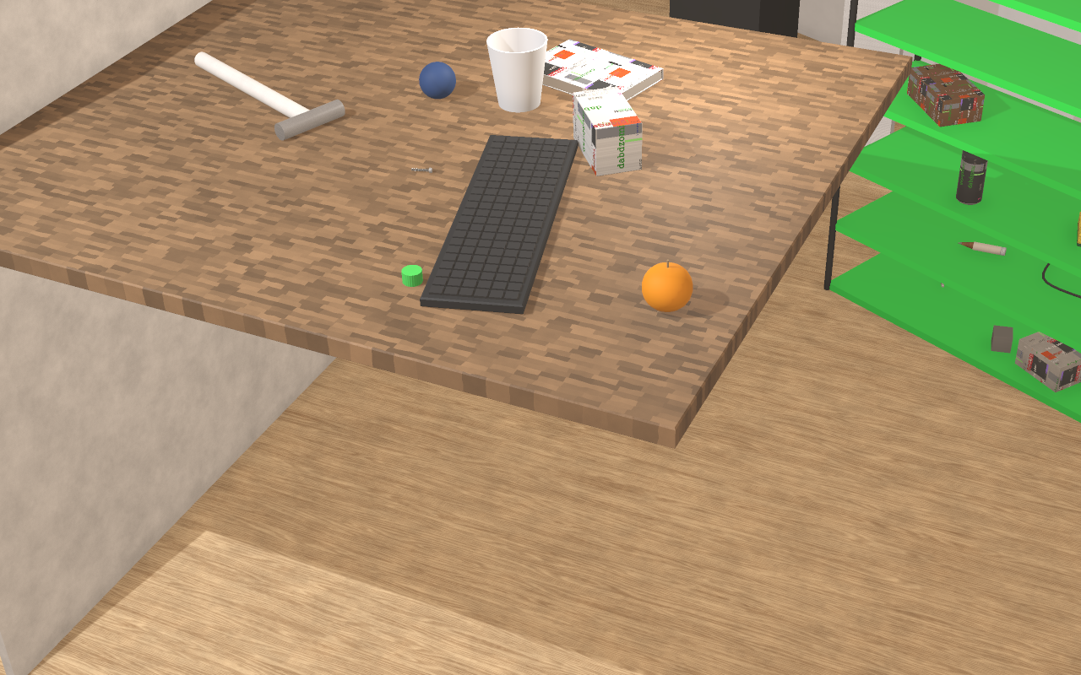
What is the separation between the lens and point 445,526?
9.757ft

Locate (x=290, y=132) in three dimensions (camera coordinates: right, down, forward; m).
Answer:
(-0.369, -0.303, 2.281)

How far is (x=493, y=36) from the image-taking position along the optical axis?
2331 mm

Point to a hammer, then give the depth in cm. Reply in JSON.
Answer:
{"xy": [274, 99], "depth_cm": 235.4}

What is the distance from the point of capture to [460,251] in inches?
78.68

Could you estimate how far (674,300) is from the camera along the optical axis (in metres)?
1.86

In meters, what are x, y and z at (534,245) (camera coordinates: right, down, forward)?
(-0.008, -0.118, 1.998)

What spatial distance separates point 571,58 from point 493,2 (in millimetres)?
303

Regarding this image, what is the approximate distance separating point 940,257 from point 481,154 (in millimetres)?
1509

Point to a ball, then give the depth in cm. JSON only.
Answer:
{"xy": [437, 80], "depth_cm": 235.0}

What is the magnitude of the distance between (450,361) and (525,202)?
35.0 cm

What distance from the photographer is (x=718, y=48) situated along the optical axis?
8.238 feet

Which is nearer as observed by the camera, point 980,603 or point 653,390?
point 653,390

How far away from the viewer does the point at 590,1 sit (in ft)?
16.47

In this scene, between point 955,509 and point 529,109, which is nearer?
point 529,109

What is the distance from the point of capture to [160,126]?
233.7 centimetres

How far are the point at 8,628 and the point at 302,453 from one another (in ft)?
2.41

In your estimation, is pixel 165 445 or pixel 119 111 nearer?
pixel 119 111

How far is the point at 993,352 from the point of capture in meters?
3.36
